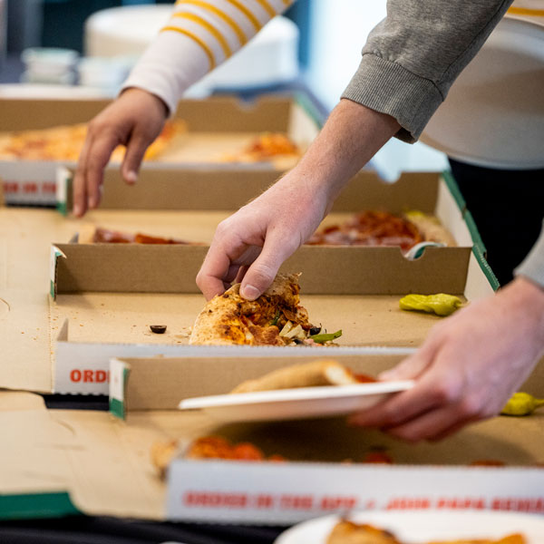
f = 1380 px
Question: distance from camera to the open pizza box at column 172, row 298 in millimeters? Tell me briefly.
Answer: Approximately 1233 mm.

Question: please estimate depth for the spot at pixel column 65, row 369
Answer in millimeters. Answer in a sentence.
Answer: The spot at pixel column 65, row 369 sits about 992 mm away.

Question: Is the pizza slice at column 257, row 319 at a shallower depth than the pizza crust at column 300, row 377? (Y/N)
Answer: N.

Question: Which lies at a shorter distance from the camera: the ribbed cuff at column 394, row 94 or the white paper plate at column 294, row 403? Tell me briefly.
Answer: Going with the white paper plate.

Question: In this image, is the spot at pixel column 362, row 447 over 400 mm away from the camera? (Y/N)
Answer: Y.

